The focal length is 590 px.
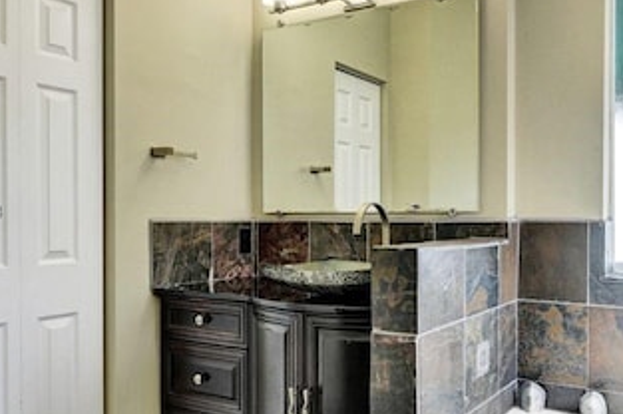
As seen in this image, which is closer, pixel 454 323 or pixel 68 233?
pixel 454 323

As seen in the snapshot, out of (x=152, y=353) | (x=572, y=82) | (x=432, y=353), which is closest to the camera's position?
(x=432, y=353)

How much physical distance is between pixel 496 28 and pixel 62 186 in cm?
176

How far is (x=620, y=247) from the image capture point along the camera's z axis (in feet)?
7.17

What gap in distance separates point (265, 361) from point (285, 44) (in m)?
1.52

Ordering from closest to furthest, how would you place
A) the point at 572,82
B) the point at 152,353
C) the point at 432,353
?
the point at 432,353
the point at 572,82
the point at 152,353

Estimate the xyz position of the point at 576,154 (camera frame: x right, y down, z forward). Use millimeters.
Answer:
(1028, -204, 2160)

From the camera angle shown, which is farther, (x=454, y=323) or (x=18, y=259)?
(x=18, y=259)

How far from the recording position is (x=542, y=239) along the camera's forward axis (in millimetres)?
2227

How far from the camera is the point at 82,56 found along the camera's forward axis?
239 centimetres

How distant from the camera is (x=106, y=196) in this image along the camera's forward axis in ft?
8.01

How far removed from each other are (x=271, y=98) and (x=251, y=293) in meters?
1.03

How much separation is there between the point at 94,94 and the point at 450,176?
1.43m

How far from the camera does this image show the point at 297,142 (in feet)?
9.56

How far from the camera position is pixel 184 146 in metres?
2.70

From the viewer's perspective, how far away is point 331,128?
2808 mm

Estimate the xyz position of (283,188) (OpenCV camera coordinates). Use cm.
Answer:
(-12, -9, 294)

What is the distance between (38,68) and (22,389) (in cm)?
112

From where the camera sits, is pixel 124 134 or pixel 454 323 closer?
pixel 454 323

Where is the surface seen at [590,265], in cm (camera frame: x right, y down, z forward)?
(107, 22, 212)

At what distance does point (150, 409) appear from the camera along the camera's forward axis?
257 cm

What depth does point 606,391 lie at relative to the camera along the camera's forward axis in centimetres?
208

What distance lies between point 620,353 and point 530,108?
1004 mm
